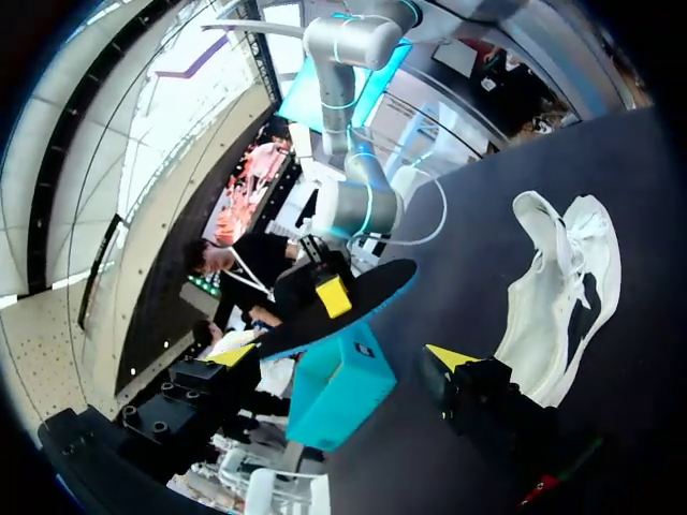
The real-world distance between point (450, 280) and point (236, 131) is approximately 21.0 ft.
Of point (331, 446) and point (236, 131), the more remote from the camera is point (236, 131).
The distance from the camera to point (207, 197) minus the distance to point (427, 187) comes out to 14.9 ft.
In this image, point (301, 142) is behind point (207, 123) by roughly 6.4 ft.
Judging by eye, point (450, 280) is 1.6 ft from the camera.
Straight-line distance, point (301, 142) to point (207, 123): 9.3 ft.
